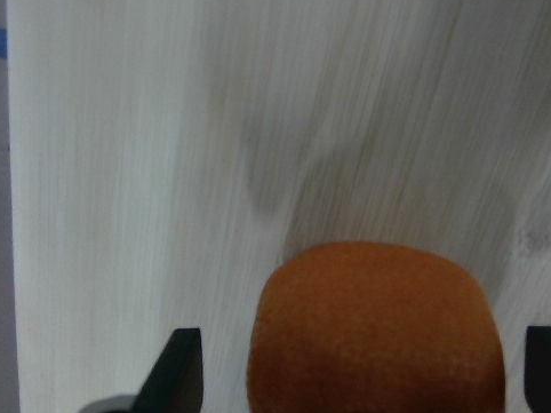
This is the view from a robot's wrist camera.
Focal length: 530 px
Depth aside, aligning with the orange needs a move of 2 mm to the right and 17 mm up.
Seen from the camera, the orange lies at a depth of 128 mm.
